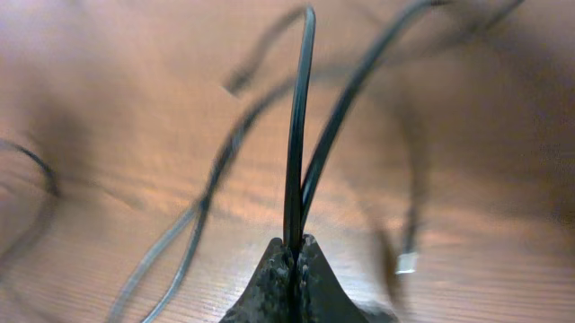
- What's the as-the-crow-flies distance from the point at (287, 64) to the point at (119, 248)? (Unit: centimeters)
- Approximately 23.5 cm.
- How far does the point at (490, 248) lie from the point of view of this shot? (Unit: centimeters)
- That's 19.6 cm.
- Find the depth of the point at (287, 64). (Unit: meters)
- I'd estimate 0.266 m.
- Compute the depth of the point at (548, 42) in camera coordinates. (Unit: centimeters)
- Its depth is about 21.2 cm.
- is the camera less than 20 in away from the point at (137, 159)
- yes
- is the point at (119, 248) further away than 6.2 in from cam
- yes
